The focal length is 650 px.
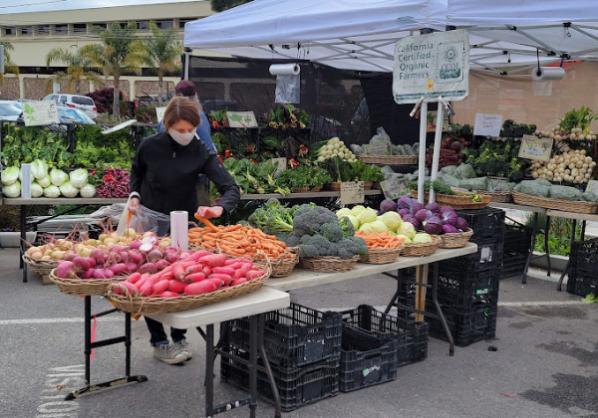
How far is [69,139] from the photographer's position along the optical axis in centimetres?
822

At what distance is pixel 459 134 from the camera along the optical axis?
9586 millimetres

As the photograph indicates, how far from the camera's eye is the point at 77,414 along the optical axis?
3.88 meters

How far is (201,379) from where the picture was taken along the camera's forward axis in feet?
14.5

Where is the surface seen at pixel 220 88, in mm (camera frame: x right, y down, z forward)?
(-1056, -1634, 8727)

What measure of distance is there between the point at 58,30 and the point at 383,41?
5372cm

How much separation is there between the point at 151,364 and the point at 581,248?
15.5 feet

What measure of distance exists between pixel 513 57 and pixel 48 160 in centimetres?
667

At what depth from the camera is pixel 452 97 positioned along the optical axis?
5121 mm

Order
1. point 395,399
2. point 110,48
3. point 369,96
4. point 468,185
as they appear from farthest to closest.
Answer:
point 110,48 > point 369,96 > point 468,185 > point 395,399

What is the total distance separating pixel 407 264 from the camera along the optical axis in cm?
451

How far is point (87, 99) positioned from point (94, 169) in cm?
2615

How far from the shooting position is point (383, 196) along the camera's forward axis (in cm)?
902

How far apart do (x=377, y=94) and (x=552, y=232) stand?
328 cm

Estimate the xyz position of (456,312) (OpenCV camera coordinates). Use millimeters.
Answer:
(1297, 847, 5309)

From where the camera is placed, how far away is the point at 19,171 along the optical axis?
7109 mm

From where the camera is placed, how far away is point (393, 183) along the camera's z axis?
22.5 ft

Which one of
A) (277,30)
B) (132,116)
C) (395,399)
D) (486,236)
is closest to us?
(395,399)

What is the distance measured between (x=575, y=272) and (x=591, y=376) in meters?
2.54

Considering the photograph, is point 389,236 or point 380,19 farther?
point 380,19

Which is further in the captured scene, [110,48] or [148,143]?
[110,48]

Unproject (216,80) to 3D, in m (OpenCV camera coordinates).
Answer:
(-1.10, -1.73, 8.67)

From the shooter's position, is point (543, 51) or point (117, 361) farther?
point (543, 51)
